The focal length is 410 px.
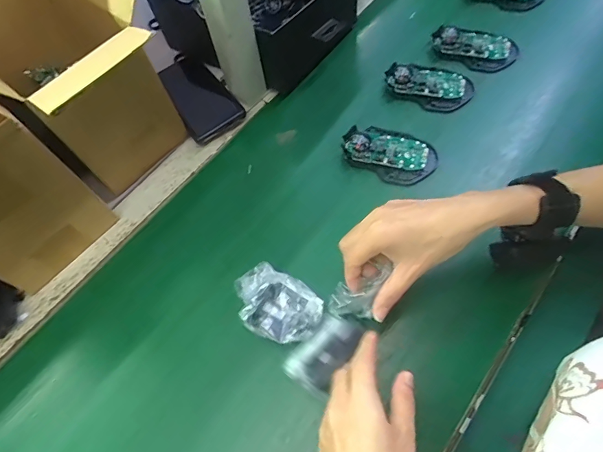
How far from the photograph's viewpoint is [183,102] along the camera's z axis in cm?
75.8

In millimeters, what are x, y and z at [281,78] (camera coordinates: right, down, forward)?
(-29, -217, 597)

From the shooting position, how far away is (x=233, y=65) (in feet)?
1.697

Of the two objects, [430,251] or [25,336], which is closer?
[430,251]

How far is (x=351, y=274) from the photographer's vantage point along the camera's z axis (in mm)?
379

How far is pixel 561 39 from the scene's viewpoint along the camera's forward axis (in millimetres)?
682

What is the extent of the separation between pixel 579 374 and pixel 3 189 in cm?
49.6

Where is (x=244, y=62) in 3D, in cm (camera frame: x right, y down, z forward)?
(-7.2, -20.9, 51.7)

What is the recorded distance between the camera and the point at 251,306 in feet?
1.283

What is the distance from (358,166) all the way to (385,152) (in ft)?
0.125

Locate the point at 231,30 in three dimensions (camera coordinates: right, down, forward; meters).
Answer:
(-0.081, -0.226, 0.468)

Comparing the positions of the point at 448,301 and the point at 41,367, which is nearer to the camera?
the point at 448,301

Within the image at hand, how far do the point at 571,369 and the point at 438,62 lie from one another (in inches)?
18.94

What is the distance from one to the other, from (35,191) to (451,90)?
1.721ft

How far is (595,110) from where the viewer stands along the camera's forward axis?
28.37 inches

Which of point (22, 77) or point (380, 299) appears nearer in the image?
point (380, 299)

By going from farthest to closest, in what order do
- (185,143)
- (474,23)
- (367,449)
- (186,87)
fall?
(474,23) > (186,87) > (185,143) > (367,449)

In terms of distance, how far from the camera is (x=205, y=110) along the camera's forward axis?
0.762 meters

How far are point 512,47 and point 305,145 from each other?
1.227ft

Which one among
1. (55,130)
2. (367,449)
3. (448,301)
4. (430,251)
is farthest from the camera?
(448,301)

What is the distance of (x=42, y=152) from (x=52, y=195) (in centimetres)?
4.9

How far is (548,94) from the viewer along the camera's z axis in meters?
0.707

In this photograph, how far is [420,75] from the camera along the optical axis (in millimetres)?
586
